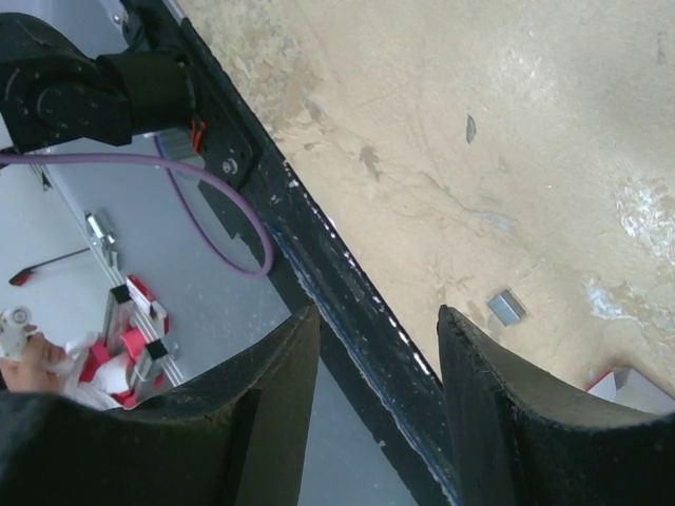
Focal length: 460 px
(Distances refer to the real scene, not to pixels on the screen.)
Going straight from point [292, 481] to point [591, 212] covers 179 mm.
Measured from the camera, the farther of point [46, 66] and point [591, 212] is point [46, 66].
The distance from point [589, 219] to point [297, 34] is 217 mm.
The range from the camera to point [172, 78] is 379 mm.
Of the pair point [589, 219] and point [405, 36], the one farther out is point [405, 36].
